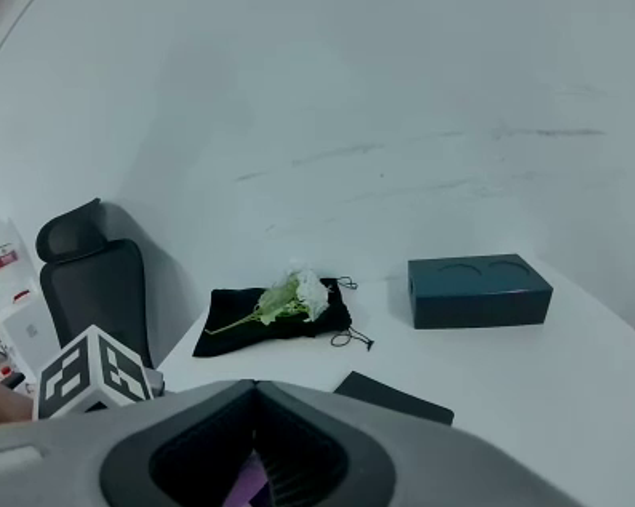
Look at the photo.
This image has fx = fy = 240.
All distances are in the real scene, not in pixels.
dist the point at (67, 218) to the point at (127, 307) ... 374 millimeters
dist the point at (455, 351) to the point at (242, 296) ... 465 millimeters
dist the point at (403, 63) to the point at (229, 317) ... 675 millimeters
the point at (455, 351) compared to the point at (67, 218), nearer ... The point at (455, 351)
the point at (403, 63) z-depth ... 439 millimeters
